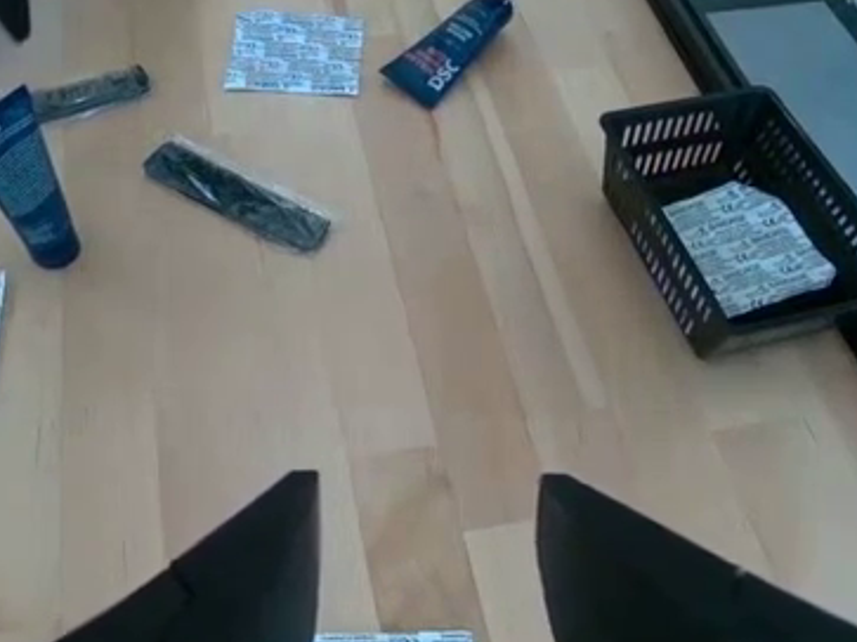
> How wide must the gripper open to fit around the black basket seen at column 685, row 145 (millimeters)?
116
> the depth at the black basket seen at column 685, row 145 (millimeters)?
464
